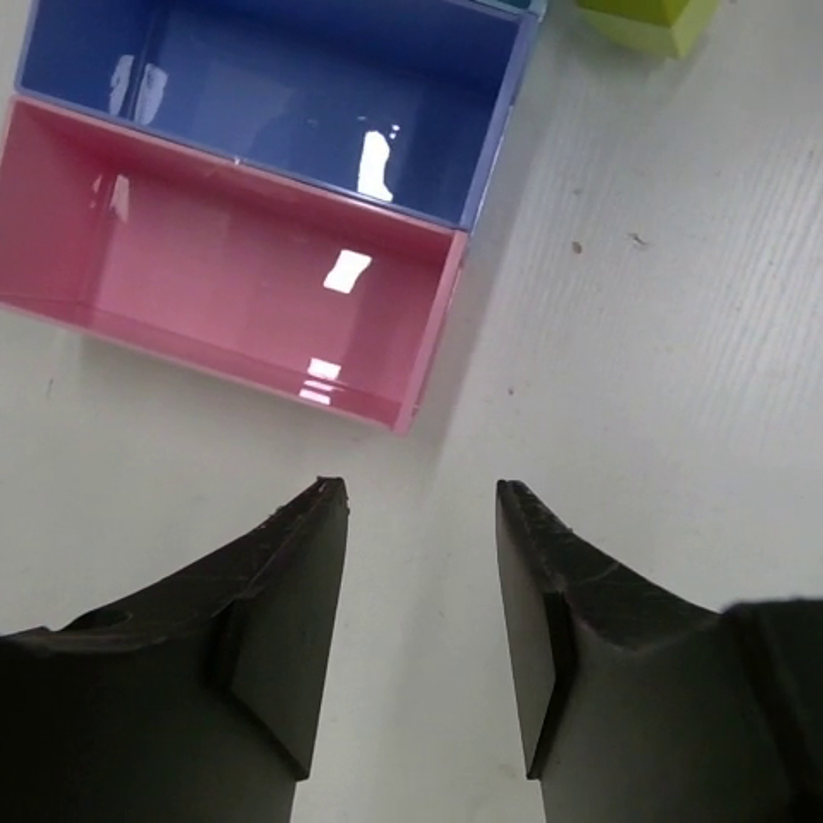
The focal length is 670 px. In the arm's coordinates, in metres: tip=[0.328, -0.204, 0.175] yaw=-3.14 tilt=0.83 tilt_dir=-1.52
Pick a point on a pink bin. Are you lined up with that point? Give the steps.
Pink bin: at (294, 290)
Where the gripper would land if lowered straight down: (450, 434)
Error right in the image ≈ -0.069 m
Error up in the image ≈ 0.066 m
Image right, in the arm's axes = (cos(yaw), sin(yaw)) = (cos(-3.14), sin(-3.14)) = (-1.000, -0.002)
Image up, in the arm's axes = (-sin(yaw), cos(yaw)) = (0.002, -1.000)
Move = error right × image right + error up × image up = -0.069 × (-1.000, -0.002) + 0.066 × (0.002, -1.000) = (0.069, -0.066) m
Goal = tip + move = (0.328, -0.204) + (0.069, -0.066) = (0.397, -0.270) m
Distance to move = √(0.069² + (-0.066)²) = 0.095 m
Lined up (within 0.02 m)? 0.095 ≥ 0.02, so no
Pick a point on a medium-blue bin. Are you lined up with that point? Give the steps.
Medium-blue bin: at (378, 102)
Where the gripper would land if lowered straight down: (450, 434)
Error right in the image ≈ -0.030 m
Error up in the image ≈ 0.147 m
Image right, in the arm's axes = (cos(yaw), sin(yaw)) = (cos(-3.14), sin(-3.14)) = (-1.000, -0.002)
Image up, in the arm's axes = (-sin(yaw), cos(yaw)) = (0.002, -1.000)
Move = error right × image right + error up × image up = -0.030 × (-1.000, -0.002) + 0.147 × (0.002, -1.000) = (0.030, -0.147) m
Goal = tip + move = (0.328, -0.204) + (0.030, -0.147) = (0.358, -0.351) m
Distance to move = √(0.030² + (-0.147)²) = 0.150 m
Lined up (within 0.02 m)? 0.150 ≥ 0.02, so no
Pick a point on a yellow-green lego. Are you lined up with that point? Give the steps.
Yellow-green lego: at (660, 26)
Where the gripper would land if lowered straight down: (450, 434)
Error right in the image ≈ 0.085 m
Error up in the image ≈ 0.163 m
Image right, in the arm's axes = (cos(yaw), sin(yaw)) = (cos(-3.14), sin(-3.14)) = (-1.000, -0.002)
Image up, in the arm's axes = (-sin(yaw), cos(yaw)) = (0.002, -1.000)
Move = error right × image right + error up × image up = 0.085 × (-1.000, -0.002) + 0.163 × (0.002, -1.000) = (-0.085, -0.163) m
Goal = tip + move = (0.328, -0.204) + (-0.085, -0.163) = (0.243, -0.367) m
Distance to move = √((-0.085)² + (-0.163)²) = 0.184 m
Lined up (within 0.02 m)? 0.184 ≥ 0.02, so no
